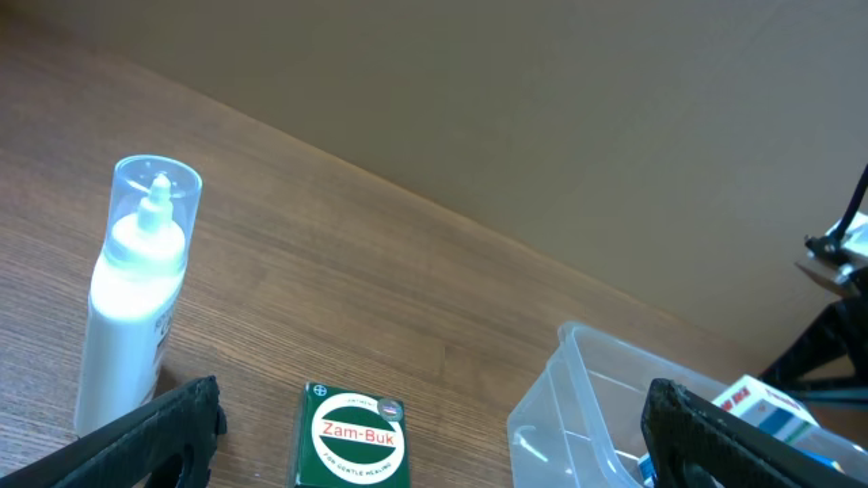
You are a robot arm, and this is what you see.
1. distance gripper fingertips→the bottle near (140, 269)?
Roughly 12.7 centimeters.
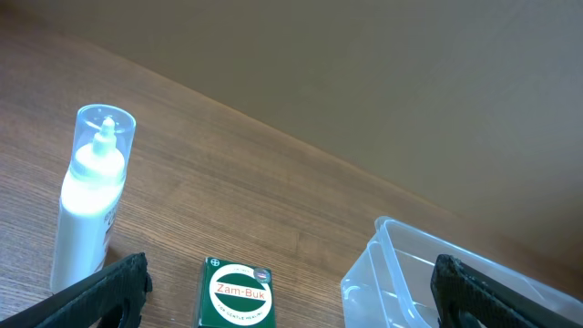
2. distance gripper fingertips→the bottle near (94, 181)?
Roughly 12.7 centimeters.
